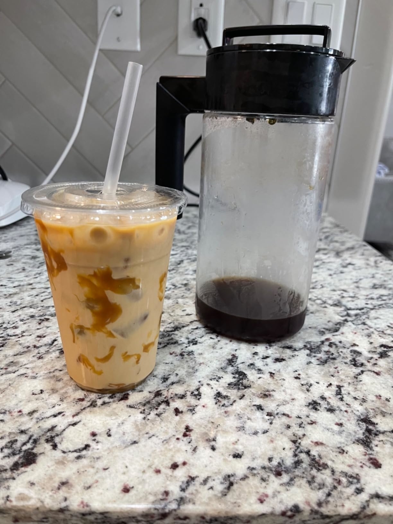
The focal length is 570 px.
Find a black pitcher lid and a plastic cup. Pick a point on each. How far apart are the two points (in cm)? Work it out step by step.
Black pitcher lid: pixel (275, 73), depth ≈ 38.2 cm
Plastic cup: pixel (106, 274), depth ≈ 35.3 cm
Offset across the image ≈ 17.2 cm
Depth offset = 38.2 − 35.3 = 2.9 cm
Distance = √(offset across the image² + depth offset²) = √(17.2² + 2.9²) = 17.4 cm
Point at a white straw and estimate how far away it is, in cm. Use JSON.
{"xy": [122, 126], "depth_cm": 35.2}
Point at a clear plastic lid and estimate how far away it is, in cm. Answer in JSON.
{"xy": [102, 204], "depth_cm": 35.3}
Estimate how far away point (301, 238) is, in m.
0.472
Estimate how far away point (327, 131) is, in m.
0.434
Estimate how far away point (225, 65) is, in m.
0.394
